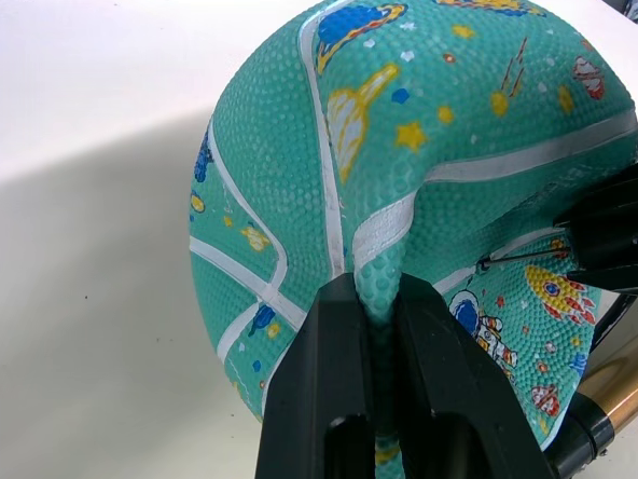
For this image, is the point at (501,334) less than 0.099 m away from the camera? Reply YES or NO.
NO.
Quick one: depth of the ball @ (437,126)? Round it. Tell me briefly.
The ball @ (437,126) is at a depth of 0.08 m.
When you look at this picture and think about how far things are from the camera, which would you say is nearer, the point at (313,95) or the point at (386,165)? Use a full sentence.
Of the two, the point at (313,95) and the point at (386,165), the one nearest the camera is the point at (386,165).
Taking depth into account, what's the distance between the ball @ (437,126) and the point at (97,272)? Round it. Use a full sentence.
The distance of the ball @ (437,126) from the point at (97,272) is about 0.18 m.
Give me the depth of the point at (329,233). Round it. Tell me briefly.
The depth of the point at (329,233) is 0.10 m.
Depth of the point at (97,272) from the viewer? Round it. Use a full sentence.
From the viewpoint of this photo, the point at (97,272) is 0.20 m away.
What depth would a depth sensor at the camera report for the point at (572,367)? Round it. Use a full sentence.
From the viewpoint of this photo, the point at (572,367) is 0.15 m away.
